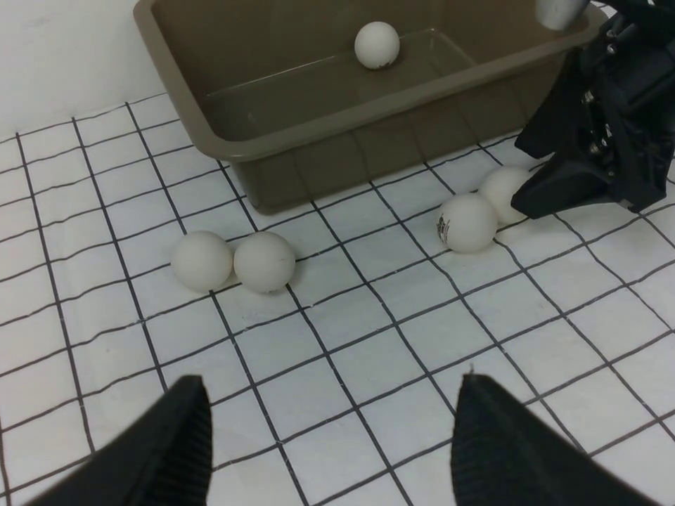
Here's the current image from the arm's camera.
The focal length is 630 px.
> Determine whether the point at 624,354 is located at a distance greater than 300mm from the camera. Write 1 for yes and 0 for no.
1
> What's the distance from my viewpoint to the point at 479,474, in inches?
Around 4.0in.
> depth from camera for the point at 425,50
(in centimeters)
Around 60.0cm.
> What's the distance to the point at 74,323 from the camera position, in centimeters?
Around 41.5cm.
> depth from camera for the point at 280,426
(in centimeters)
Around 36.2cm.
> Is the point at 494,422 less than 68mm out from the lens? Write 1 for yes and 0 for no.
0
